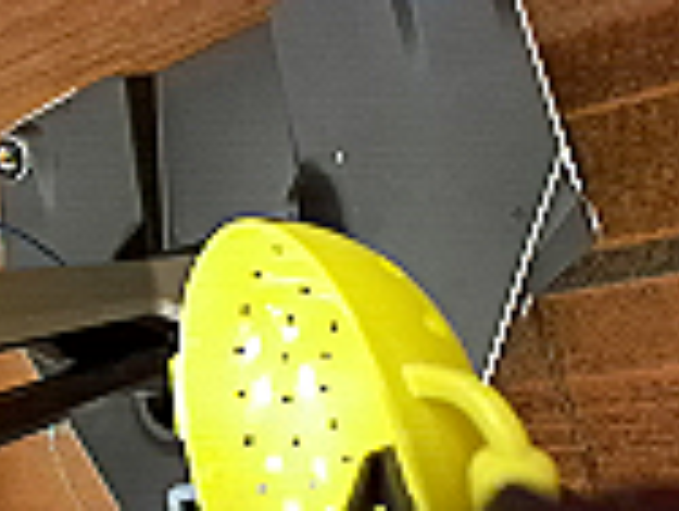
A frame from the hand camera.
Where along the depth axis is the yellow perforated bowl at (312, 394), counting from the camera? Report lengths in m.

0.188 m

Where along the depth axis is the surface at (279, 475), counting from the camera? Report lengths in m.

0.188 m

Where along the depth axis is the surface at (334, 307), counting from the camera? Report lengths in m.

0.181 m

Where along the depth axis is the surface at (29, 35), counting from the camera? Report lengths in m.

0.969 m

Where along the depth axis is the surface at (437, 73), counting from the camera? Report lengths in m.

0.424 m

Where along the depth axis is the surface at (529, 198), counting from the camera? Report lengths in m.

0.382 m

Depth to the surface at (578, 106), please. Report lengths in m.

0.547 m

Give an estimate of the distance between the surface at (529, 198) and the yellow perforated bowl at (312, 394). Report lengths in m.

0.270 m

